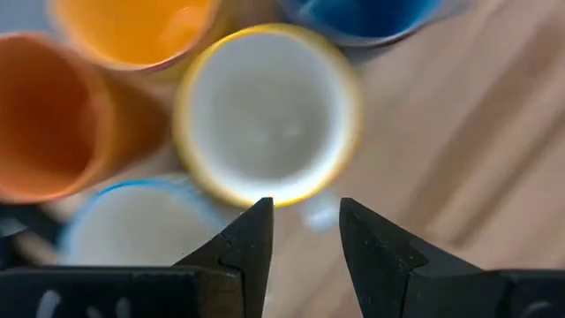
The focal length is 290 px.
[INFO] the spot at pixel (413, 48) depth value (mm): 274
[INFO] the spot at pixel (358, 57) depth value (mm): 275
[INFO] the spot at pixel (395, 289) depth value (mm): 66
